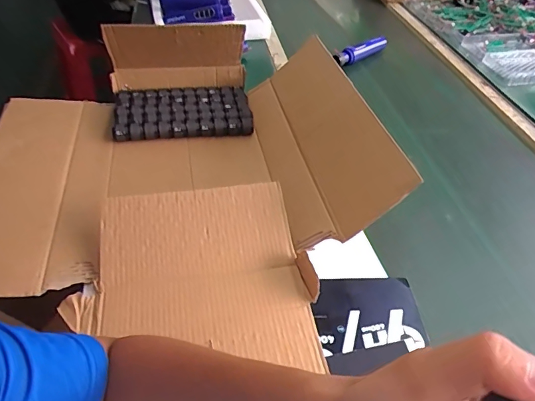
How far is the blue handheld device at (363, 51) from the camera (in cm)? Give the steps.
Endpoints: (336, 61), (386, 39)
Real span ≈ 14.1 cm
Apparent span = sqrt((386 - 336)^2 + (61 - 39)^2) = 55 px
Focal length ≈ 410 px
Depth = focal length * real span / apparent span = 410 * 14.1 / 55 = 105.1 cm
